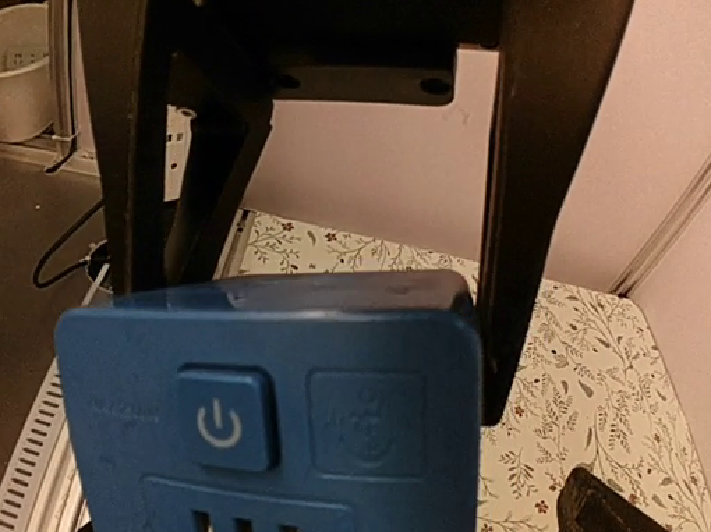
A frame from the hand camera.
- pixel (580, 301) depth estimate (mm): 744
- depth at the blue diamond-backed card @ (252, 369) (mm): no blue diamond-backed card visible
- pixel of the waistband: waistband not found
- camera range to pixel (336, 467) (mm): 51
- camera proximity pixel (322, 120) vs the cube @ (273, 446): cube @ (273, 446)
